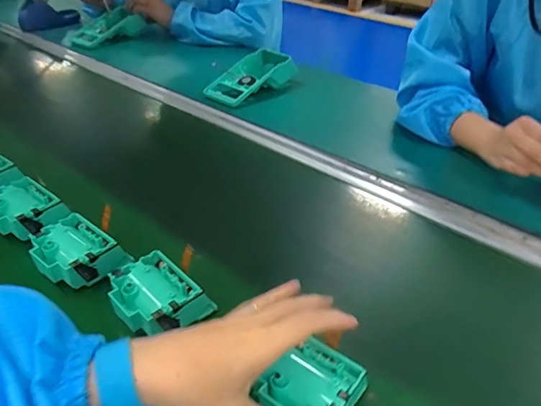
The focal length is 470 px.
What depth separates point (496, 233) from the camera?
22.13 inches

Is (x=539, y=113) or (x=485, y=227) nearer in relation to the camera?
(x=485, y=227)

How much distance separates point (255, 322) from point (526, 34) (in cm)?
61.8

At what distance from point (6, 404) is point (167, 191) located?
1081mm

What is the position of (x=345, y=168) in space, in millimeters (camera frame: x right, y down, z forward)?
(106, -48, 661)

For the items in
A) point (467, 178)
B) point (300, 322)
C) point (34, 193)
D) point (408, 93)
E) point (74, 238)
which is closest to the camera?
point (300, 322)

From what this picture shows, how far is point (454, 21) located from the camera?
724 millimetres

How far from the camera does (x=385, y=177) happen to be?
0.648 m

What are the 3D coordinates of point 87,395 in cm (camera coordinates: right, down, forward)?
(-10.1, 10.6, 25.9)

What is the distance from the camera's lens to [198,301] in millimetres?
420

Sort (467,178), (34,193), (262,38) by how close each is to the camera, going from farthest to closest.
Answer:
(262,38)
(467,178)
(34,193)

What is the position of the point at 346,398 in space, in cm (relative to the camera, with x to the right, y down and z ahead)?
(5.6, 14.3, 34.3)

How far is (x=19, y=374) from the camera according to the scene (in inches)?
9.75

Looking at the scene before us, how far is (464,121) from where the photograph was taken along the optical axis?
2.247 feet

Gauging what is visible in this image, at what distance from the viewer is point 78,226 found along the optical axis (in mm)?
502

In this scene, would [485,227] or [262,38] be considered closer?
[485,227]

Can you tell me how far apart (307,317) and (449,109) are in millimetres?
520

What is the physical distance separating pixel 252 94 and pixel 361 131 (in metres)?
0.483

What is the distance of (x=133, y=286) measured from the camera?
1.413 feet

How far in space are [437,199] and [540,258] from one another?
0.137 metres

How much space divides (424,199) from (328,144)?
655mm

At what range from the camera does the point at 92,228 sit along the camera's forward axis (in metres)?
0.512
